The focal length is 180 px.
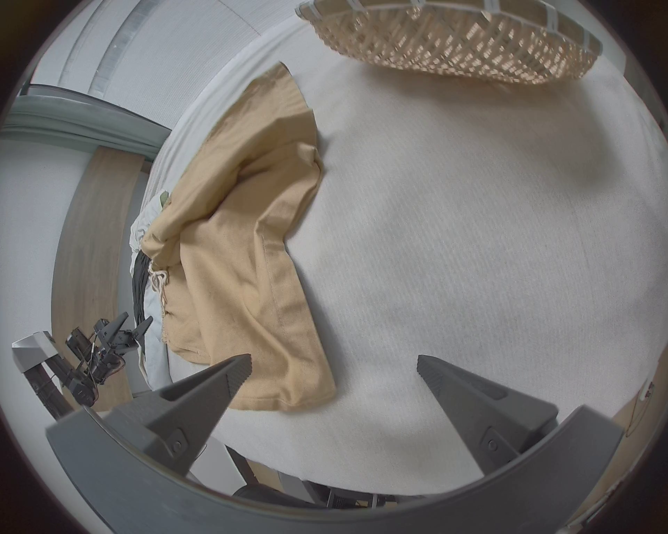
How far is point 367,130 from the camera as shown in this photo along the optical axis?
0.115 metres

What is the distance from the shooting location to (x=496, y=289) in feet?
0.258

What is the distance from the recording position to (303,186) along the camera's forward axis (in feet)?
0.444

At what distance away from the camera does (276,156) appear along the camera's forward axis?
131 millimetres

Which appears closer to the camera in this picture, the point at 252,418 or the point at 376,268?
the point at 376,268

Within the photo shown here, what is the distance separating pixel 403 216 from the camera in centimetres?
10.3

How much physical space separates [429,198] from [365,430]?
16.7 cm

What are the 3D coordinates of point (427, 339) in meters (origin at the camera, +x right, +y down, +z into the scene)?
(0.056, 0.043, 0.095)

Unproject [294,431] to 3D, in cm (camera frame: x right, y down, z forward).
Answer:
(-3.7, 15.8, 13.3)

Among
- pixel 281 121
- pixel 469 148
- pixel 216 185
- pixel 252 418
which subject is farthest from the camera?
pixel 252 418

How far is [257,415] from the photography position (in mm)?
157

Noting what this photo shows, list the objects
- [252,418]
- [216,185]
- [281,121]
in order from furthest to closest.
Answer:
1. [252,418]
2. [216,185]
3. [281,121]

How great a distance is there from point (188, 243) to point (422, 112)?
247 mm

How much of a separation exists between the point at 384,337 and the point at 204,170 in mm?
270

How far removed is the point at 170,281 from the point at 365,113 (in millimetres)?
403

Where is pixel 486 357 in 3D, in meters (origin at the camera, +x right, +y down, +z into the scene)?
(0.090, 0.052, 0.077)

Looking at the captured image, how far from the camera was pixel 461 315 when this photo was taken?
0.285ft

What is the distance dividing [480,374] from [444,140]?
5.76 inches

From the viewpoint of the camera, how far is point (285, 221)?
143 mm

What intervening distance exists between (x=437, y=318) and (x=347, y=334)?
2.34 inches

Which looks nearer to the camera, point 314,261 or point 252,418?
point 314,261

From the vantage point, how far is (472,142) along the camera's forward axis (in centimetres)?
8.0

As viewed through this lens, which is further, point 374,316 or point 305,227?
point 305,227
